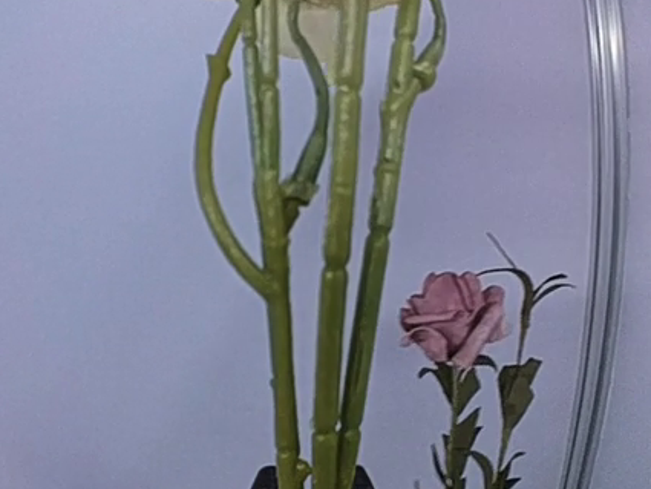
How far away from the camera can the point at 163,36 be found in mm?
477

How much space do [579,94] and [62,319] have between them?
62.3 cm

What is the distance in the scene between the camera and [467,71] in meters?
0.488

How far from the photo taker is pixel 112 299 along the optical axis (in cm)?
53.7

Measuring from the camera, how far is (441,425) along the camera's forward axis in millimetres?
579

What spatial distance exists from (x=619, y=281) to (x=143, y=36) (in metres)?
0.565

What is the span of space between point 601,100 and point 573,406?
0.359 metres

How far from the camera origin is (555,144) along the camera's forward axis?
1.656 feet

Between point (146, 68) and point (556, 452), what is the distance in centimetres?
65.7

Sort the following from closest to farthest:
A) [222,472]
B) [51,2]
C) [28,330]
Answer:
[51,2], [28,330], [222,472]

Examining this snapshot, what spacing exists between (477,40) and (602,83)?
0.468ft

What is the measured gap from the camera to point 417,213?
0.520 metres

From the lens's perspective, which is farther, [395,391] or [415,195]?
[395,391]

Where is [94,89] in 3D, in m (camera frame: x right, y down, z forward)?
(-0.239, -0.159, 0.487)

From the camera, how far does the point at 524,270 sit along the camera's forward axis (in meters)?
0.533

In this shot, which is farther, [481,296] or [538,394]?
[538,394]

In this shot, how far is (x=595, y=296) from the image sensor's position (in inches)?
20.73

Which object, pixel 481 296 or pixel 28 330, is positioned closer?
pixel 481 296

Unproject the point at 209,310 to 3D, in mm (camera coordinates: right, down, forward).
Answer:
(-122, 70, 540)

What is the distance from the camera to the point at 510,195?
0.516 meters

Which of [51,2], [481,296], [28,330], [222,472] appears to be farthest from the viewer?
[222,472]

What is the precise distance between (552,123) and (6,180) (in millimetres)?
595

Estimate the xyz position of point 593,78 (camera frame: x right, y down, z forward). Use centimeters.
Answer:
(28.4, -17.1, 48.3)
